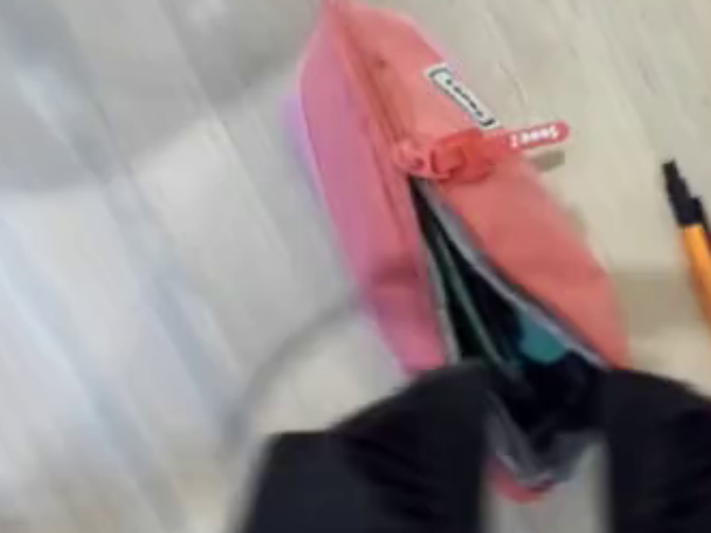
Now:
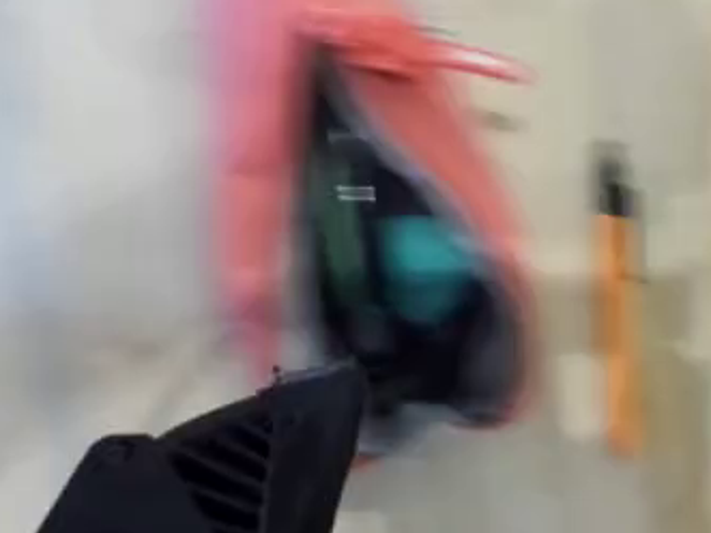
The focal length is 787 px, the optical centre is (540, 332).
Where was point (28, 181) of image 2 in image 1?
[189, 331]
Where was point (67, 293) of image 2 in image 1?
[243, 416]
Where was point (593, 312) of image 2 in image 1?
[692, 316]
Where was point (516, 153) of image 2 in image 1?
[588, 193]
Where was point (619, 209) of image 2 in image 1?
[693, 218]
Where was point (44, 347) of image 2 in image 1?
[235, 466]
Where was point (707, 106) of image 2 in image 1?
out of view
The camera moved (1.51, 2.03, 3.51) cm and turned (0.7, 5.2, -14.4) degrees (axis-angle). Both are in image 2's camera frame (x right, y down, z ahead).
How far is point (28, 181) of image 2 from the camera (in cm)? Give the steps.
In image 1: (189, 331)
Lens distortion: small
Without the rotation = (189, 331) rotated by (-0.7, -5.2, 14.4) degrees = (111, 240)
Disparity in x = 111 - 28 = 83 px
Pixels from centre = 111 - 540 = -429 px
Depth = (focal length * move right - pixels from centre * move ahead) / disparity = (787 * 1.51 - (-429) * 3.51) / 83 = (1188.37 - (-1505.79)) / 83 = 2694.16 / 83 = 32.5 cm
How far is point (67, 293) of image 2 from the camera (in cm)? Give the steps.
In image 1: (243, 416)
Lens distortion: small
Without the rotation = (243, 416) rotated by (-0.7, -5.2, 14.4) degrees = (145, 340)
Disparity in x = 145 - 67 = 78 px
Pixels from centre = 145 - 540 = -395 px
Depth = (focal length * move right - pixels from centre * move ahead) / disparity = (787 * 1.51 - (-395) * 3.51) / 78 = (1188.37 - (-1386.45)) / 78 = 2574.82 / 78 = 33.0 cm
